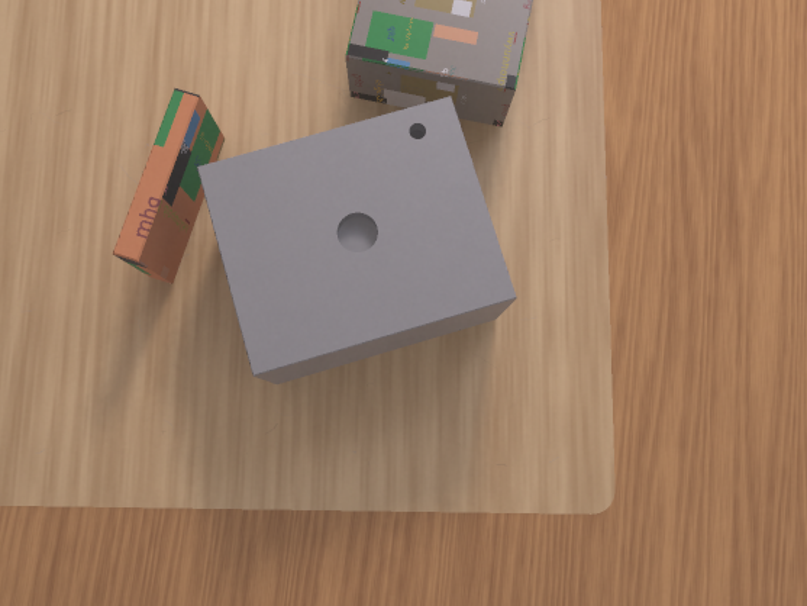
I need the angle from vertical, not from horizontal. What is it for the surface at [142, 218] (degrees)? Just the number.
89

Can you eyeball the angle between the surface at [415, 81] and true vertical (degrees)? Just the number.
0

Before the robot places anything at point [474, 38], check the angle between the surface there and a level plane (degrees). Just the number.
0

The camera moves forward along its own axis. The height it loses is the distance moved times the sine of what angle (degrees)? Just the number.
81

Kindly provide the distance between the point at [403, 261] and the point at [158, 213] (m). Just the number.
0.11

